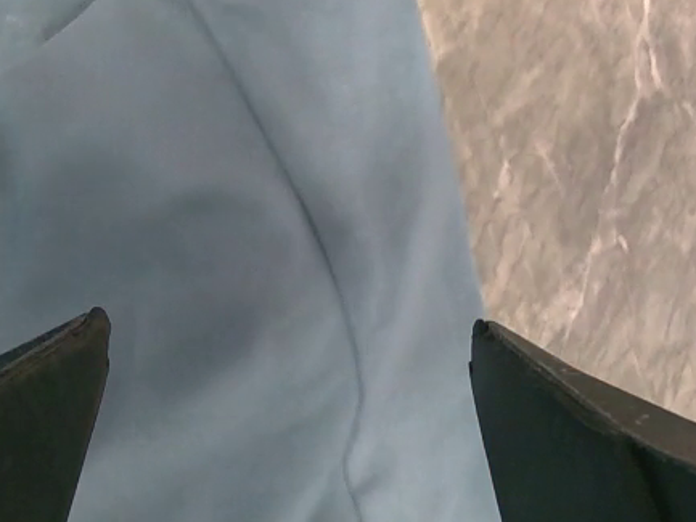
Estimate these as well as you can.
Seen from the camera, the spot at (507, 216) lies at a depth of 27 cm.
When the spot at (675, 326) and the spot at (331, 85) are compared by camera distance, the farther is the spot at (675, 326).
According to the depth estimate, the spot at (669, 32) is 33 cm from the camera.
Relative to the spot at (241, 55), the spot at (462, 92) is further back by 5 cm.
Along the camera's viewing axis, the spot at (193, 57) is 20 cm out.
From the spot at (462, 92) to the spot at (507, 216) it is 6 cm.
